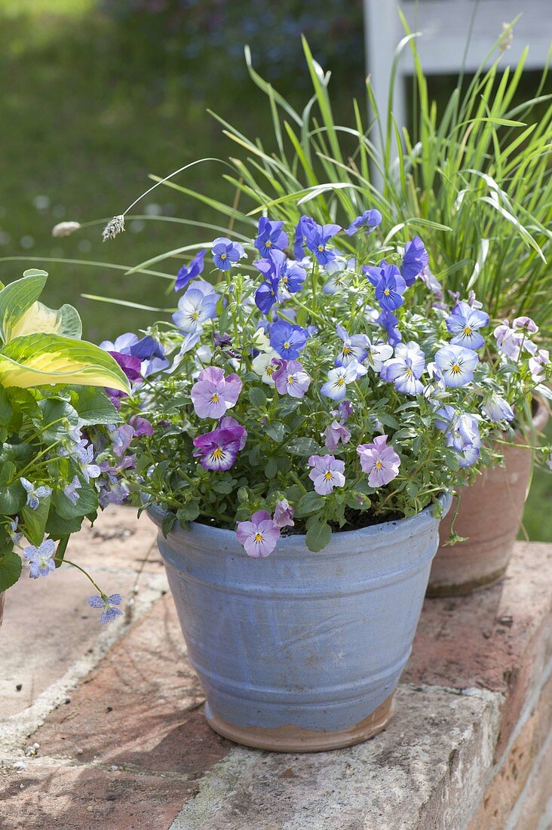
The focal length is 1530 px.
Input: Distance of the blue ceramic pot at (301,628) relative to the pot rim at (298,539)? Reply in plain English.
Output: Roughly 72 millimeters.
Input: Distance of the pansy plant at (319,385) relative to the terracotta pot at (485,523)? Reply in plain English.
Output: Roughly 336 millimeters.
Input: Distance of the point at (455,579) relative to the pot base at (303,735)? Reply in plain English.
Output: Roughly 294 millimeters.
